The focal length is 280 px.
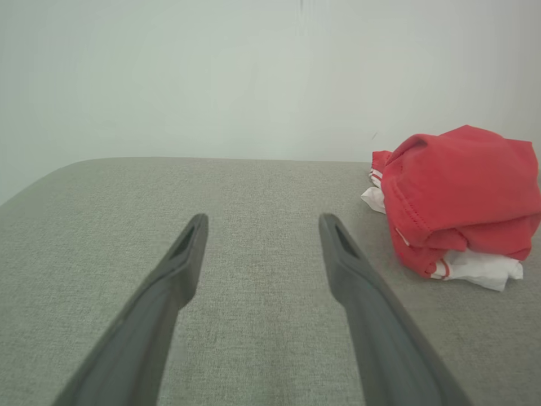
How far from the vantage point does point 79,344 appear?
6.91 inches

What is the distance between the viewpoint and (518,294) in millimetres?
228

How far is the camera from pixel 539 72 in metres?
0.583

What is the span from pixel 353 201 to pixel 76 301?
30.0 cm

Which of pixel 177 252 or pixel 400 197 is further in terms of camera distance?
pixel 400 197

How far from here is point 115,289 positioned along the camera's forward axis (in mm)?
212

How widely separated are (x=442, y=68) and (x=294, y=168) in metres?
0.417

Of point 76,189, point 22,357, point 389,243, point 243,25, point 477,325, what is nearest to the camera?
point 22,357

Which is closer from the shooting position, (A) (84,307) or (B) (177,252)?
(B) (177,252)

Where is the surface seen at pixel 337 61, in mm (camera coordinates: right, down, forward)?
(137, -285, 558)

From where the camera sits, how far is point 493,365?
7.12 inches

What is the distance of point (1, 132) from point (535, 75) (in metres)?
1.192

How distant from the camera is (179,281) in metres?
0.079

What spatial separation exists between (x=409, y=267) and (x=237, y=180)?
0.775 ft

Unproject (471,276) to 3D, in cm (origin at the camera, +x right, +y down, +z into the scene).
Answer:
(16.7, 6.1, 22.3)

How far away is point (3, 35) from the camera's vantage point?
1.613 feet

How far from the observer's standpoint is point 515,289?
0.758 ft

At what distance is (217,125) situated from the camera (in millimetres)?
601

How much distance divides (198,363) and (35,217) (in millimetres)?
270

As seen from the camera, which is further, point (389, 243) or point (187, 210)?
point (187, 210)

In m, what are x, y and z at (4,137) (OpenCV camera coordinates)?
(-0.608, -0.152, 0.577)

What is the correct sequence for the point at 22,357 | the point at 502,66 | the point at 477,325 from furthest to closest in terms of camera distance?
the point at 502,66, the point at 477,325, the point at 22,357

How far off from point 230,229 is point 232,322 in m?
0.105
